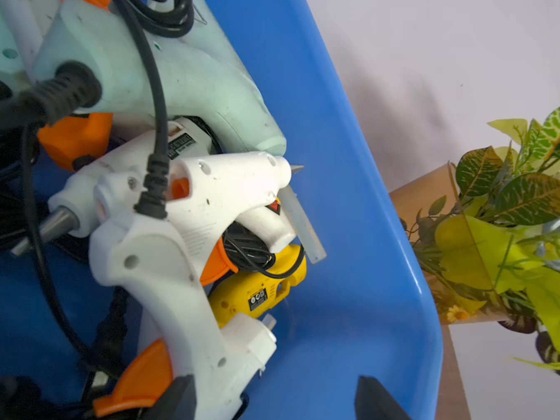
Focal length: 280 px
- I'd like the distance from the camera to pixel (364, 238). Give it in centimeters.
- 23.6 centimeters
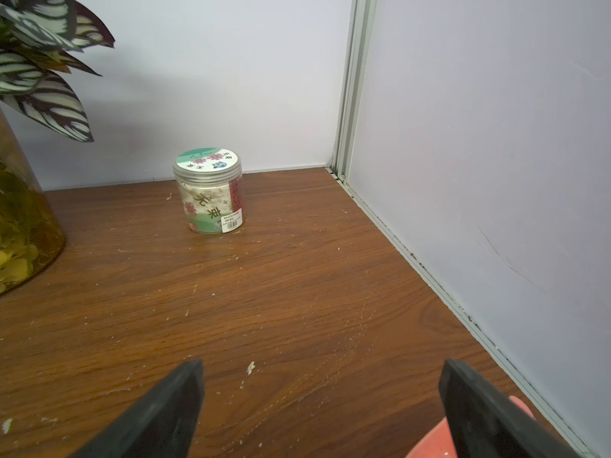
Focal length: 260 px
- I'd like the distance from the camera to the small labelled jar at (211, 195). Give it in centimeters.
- 33.7 centimeters
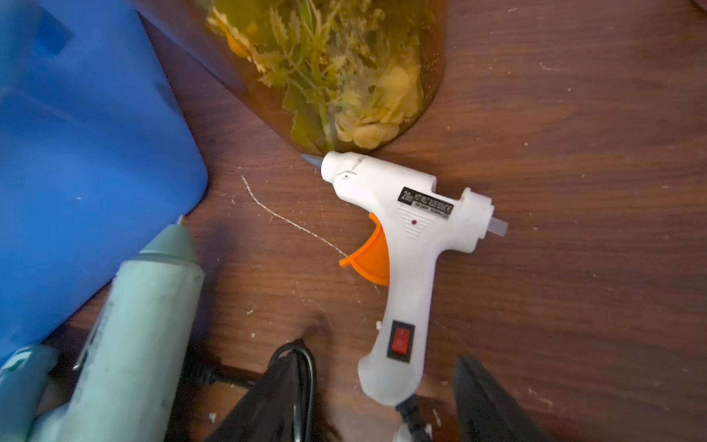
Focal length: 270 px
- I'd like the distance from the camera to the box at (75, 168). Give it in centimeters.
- 14.5 centimeters
